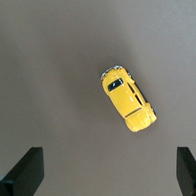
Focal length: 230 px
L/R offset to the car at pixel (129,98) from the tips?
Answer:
1.6 centimetres to the right
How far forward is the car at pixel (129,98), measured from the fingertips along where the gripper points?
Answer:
16.7 centimetres
